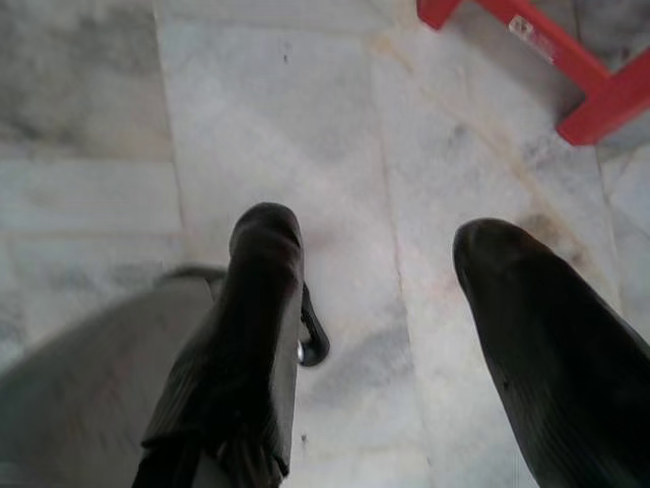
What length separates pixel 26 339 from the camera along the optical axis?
2.151ft

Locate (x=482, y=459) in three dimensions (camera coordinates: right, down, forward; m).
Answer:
(0.244, 0.336, 0.634)

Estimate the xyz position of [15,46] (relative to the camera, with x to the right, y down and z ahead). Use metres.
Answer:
(-0.489, -0.309, 0.647)

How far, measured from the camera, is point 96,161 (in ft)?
2.11

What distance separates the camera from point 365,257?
2.071ft

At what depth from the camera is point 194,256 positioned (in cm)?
63.8

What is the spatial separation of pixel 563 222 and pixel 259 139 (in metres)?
0.48

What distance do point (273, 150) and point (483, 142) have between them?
0.32 metres

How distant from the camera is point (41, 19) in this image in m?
0.64

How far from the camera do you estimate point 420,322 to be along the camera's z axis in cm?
63.0

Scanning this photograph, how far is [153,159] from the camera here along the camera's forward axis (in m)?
0.64

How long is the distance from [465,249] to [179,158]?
2.010 feet

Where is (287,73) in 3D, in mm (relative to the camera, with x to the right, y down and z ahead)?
(-58, -258, 629)

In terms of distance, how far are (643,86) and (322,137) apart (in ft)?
1.31

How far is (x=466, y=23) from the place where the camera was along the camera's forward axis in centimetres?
61.5

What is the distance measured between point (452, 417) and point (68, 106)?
772 millimetres

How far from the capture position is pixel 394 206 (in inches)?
24.77

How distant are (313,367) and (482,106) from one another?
0.48m
